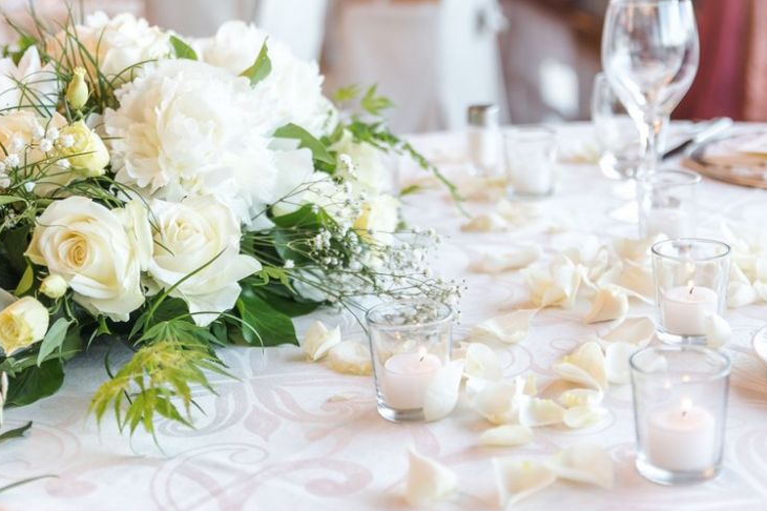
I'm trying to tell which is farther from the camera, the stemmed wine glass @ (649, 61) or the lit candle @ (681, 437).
The stemmed wine glass.
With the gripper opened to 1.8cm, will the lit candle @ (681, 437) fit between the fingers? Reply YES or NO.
NO.
